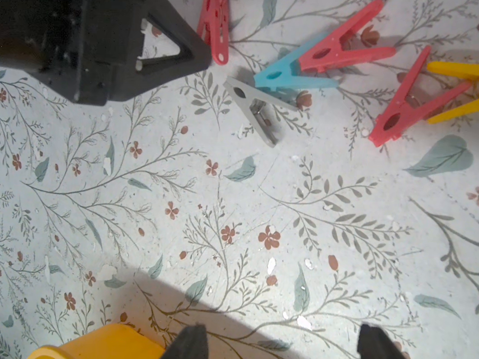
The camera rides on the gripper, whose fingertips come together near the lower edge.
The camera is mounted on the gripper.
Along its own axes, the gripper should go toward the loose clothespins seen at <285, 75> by 0.2cm right and 5.3cm up.
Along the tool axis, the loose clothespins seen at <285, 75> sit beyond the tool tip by 13.8cm.
